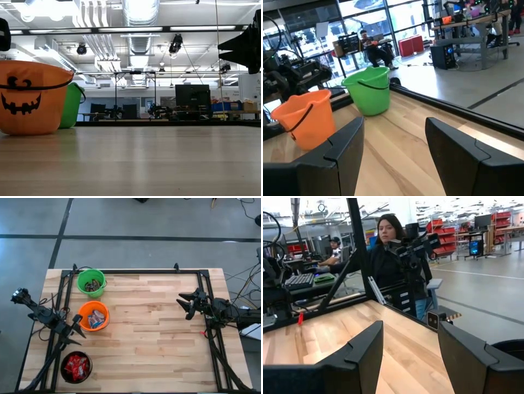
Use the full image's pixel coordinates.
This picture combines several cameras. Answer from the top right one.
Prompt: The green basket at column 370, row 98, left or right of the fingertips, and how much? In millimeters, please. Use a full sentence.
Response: In the left-right direction, the green basket at column 370, row 98 is displaced from the claw by 52 mm to the left.

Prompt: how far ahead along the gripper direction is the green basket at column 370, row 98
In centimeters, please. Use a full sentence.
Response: The approach depth from the fingertips to the green basket at column 370, row 98 is about 42.2 cm.

